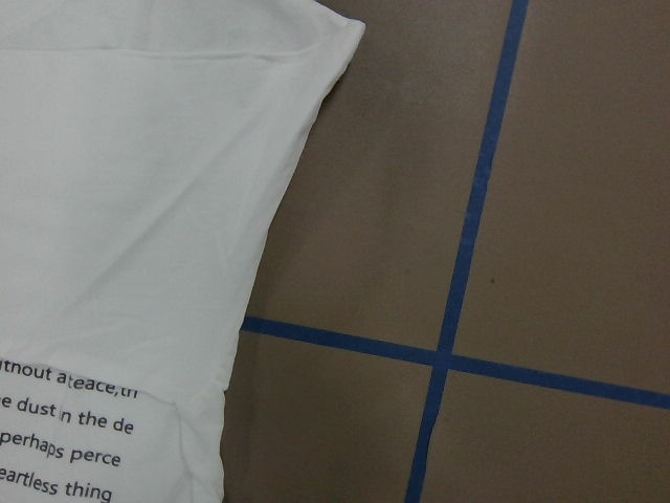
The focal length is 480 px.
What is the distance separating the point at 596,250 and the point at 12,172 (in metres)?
0.372

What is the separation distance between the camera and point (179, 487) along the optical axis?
0.309 meters

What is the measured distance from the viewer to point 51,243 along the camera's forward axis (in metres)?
0.301

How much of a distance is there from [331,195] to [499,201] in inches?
4.22

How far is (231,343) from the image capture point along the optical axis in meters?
0.306

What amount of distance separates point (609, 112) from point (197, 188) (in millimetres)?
264

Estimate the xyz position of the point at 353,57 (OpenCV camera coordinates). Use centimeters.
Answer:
(1.1, -12.1, 30.3)

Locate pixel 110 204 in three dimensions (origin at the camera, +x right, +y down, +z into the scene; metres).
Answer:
(-0.140, -0.028, 0.301)

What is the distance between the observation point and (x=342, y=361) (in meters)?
0.312

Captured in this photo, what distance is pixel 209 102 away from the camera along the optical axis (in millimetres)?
299

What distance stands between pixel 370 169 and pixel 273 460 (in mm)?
198

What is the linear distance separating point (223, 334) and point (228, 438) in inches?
2.73

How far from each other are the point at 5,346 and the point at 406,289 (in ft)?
0.840

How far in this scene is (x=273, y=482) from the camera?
0.316 metres

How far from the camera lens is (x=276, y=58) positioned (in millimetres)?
298

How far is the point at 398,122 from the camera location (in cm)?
30.5

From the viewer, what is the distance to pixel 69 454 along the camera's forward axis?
0.307 metres

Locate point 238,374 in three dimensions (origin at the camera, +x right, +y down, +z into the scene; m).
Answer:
(-0.063, 0.080, 0.312)
